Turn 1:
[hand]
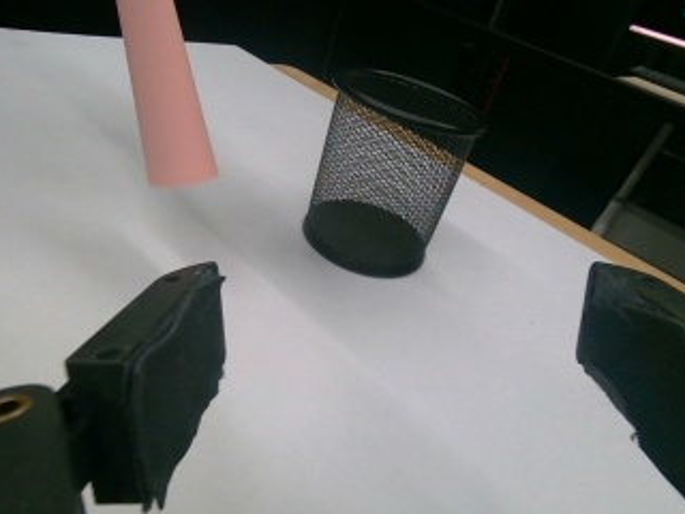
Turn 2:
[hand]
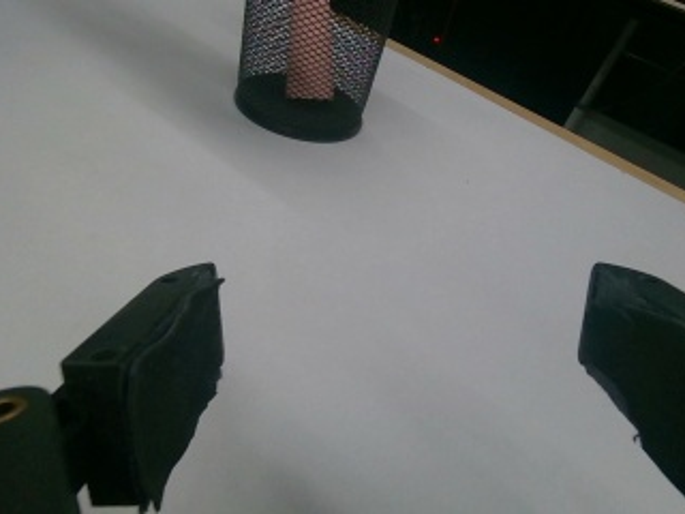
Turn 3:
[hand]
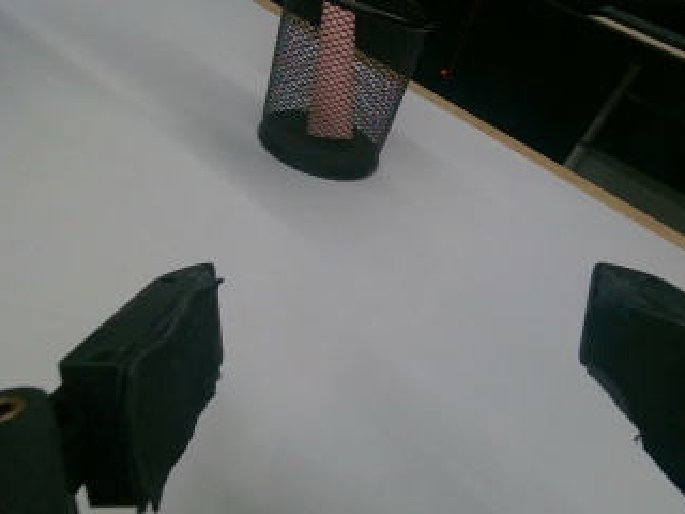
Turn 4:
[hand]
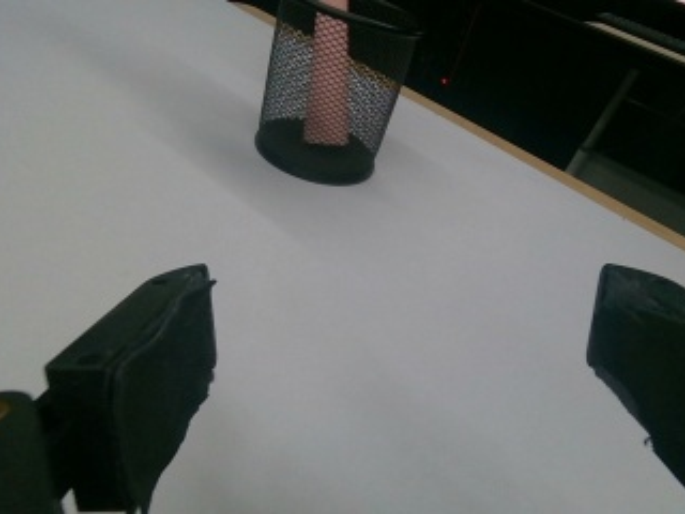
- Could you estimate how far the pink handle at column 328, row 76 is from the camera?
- Roughly 10.2 inches from the viewpoint.
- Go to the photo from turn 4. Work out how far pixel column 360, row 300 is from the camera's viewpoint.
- It's roughly 8.5 inches from the lens.
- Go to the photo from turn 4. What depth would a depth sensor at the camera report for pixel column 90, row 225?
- I'd estimate 8.3 inches.
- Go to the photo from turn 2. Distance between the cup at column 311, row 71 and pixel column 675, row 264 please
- Around 9.8 inches, point to point.
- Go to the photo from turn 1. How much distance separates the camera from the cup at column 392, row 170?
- 9.6 inches from the camera.
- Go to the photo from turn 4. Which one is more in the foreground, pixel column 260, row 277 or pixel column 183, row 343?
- It looks like pixel column 183, row 343 is nearer.
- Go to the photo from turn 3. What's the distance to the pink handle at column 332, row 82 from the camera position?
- I'd estimate 10.1 inches.
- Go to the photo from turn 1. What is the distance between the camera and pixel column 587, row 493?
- It's about 7.5 inches away.
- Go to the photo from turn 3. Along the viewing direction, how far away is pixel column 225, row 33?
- 17.4 inches from the camera.
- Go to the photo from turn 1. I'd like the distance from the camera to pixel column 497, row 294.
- 11.8 inches from the camera.
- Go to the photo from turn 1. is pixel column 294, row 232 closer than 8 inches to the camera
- No
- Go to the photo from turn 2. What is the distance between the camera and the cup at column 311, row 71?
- 10.1 inches.
